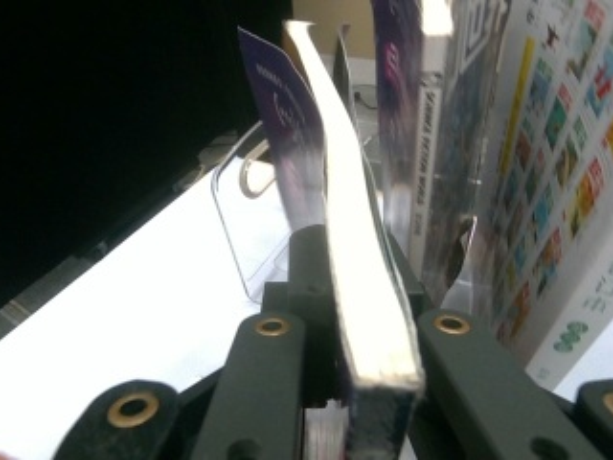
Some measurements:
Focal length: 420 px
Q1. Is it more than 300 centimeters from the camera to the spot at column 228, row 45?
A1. no

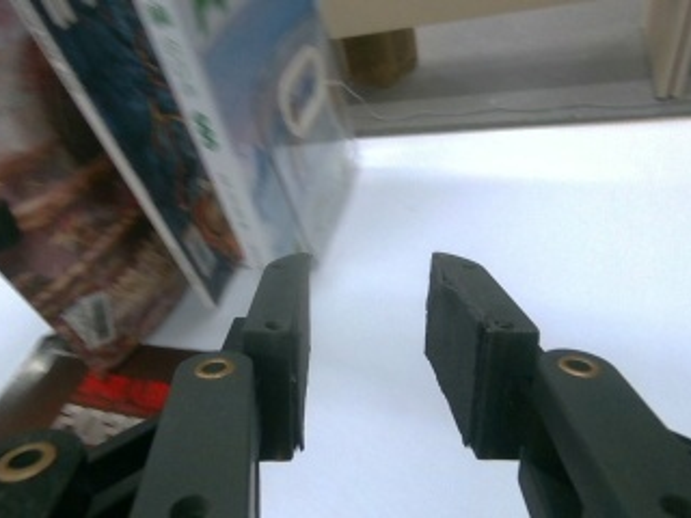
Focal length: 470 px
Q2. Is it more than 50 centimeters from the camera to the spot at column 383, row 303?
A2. no

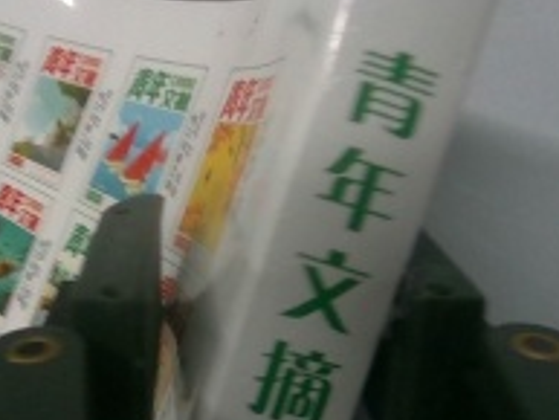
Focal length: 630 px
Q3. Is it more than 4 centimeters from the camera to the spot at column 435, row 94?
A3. yes

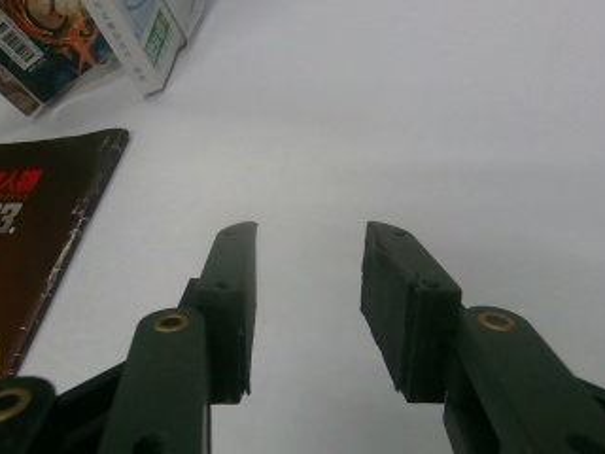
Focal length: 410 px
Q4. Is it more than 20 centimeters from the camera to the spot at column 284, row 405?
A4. no

